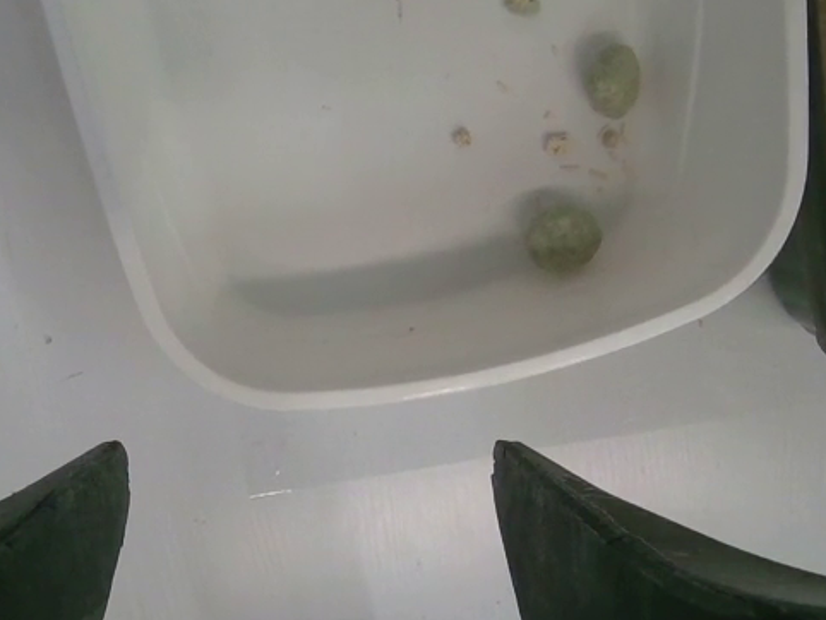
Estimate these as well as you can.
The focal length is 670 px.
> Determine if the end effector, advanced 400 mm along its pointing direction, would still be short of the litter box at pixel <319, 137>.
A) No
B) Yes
A
